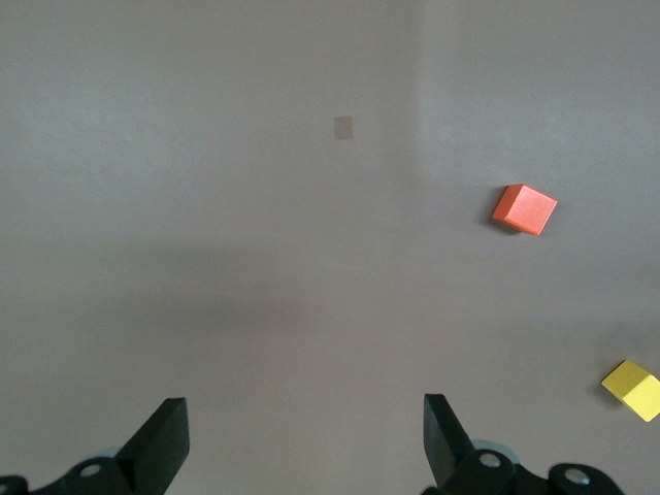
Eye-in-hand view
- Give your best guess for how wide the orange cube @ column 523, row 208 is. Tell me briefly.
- In reality, the orange cube @ column 523, row 208 is 6.5 cm wide.
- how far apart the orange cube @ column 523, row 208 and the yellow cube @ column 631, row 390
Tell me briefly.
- The orange cube @ column 523, row 208 and the yellow cube @ column 631, row 390 are 28.6 cm apart.
